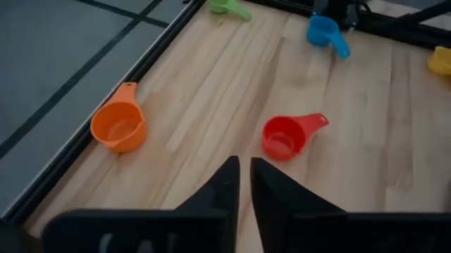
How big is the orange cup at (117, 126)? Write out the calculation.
Real size ~ 10.2 cm
Opposite edges: (111, 97), (123, 151)
Size in the image = sqrt((123 - 111)**2 + (151 - 97)**2) = 55 px
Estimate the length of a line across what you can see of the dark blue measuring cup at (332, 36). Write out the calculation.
Real size ~ 10.3 cm
Opposite edges: (308, 25), (346, 43)
Size in the image = sqrt((346 - 308)**2 + (43 - 25)**2) = 42 px
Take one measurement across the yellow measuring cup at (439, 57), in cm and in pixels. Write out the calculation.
Real size ~ 6.9 cm
Opposite edges: (439, 46), (439, 74)
Size in the image = 74 - 46 = 28 px
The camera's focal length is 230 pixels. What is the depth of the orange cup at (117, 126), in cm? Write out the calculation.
Depth = focal length * real size / size in the image = 230 * 10.2 / 55 = 42.7 cm
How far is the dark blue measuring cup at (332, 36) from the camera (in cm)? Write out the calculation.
Depth = focal length * real size / size in the image = 230 * 10.3 / 42 = 56.4 cm
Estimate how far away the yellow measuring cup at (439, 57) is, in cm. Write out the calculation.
Depth = focal length * real size / size in the image = 230 * 6.9 / 28 = 56.7 cm
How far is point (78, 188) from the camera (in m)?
0.377
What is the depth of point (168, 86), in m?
0.497
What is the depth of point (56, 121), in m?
1.424
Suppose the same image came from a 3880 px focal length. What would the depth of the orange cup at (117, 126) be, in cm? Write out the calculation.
Depth = focal length * real size / size in the image = 3880 * 10.2 / 55 = 719.6 cm
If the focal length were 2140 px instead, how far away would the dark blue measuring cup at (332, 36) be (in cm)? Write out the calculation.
Depth = focal length * real size / size in the image = 2140 * 10.3 / 42 = 524.8 cm
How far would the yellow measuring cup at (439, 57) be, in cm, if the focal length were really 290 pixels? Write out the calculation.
Depth = focal length * real size / size in the image = 290 * 6.9 / 28 = 71.5 cm
